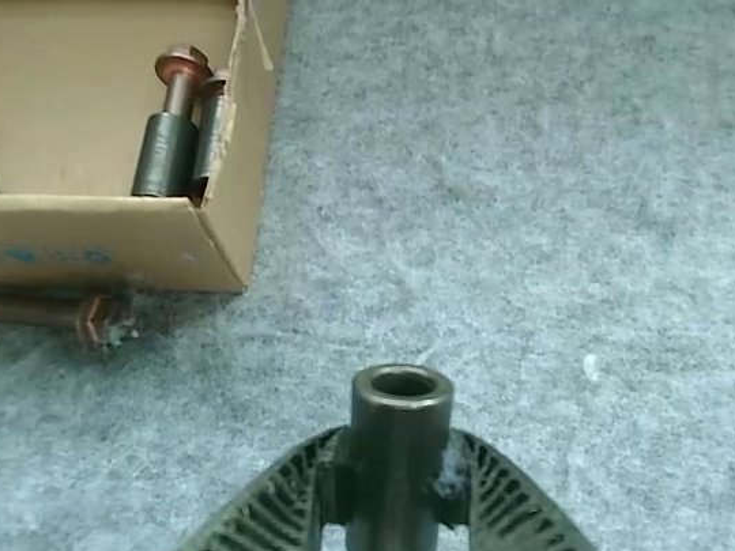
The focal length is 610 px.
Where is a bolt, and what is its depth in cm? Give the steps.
Position in the image: (181, 68)
Edges: (163, 106), (193, 47)
Span in the image = sqrt((193 - 163)^2 + (106 - 47)^2) = 66 px
Actual span: about 2.5 cm
Distance = focal length * actual span / span in the image = 610 * 2.5 / 66 = 23.1 cm
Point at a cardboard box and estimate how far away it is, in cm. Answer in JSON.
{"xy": [72, 89], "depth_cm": 24.3}
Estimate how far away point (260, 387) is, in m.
0.20
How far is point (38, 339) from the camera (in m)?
0.20
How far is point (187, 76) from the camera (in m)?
0.23
